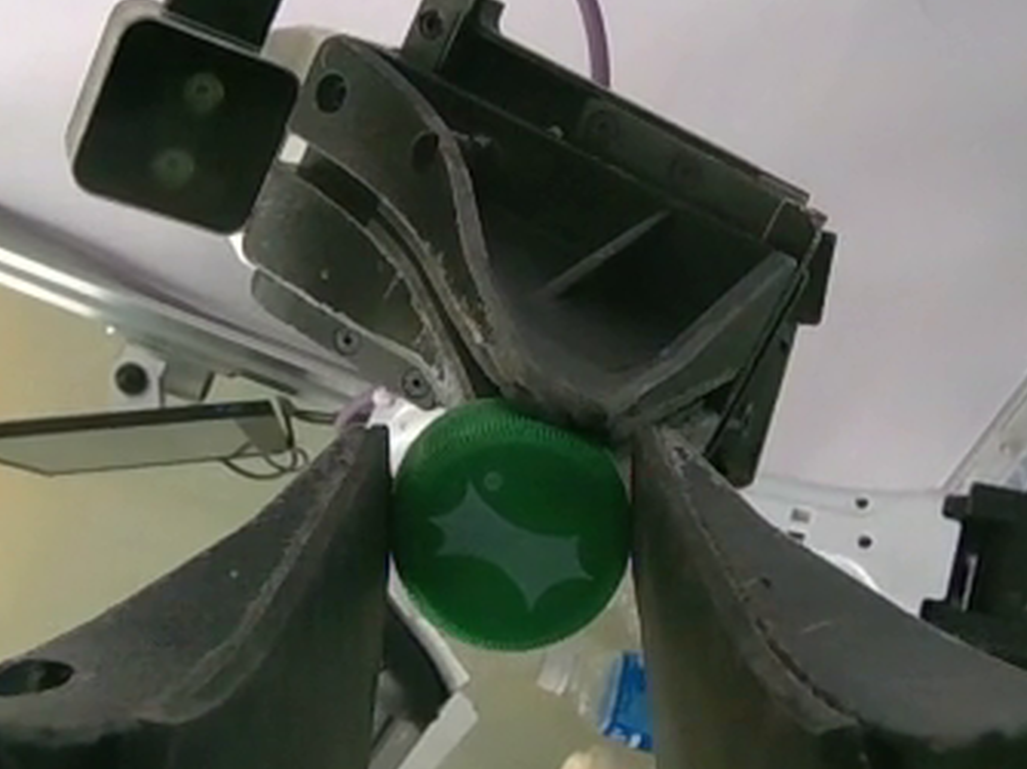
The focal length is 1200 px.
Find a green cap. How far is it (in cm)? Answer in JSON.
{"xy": [510, 553], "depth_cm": 14.2}
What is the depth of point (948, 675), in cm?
7.4
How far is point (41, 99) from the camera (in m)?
0.800
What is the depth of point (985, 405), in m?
0.830
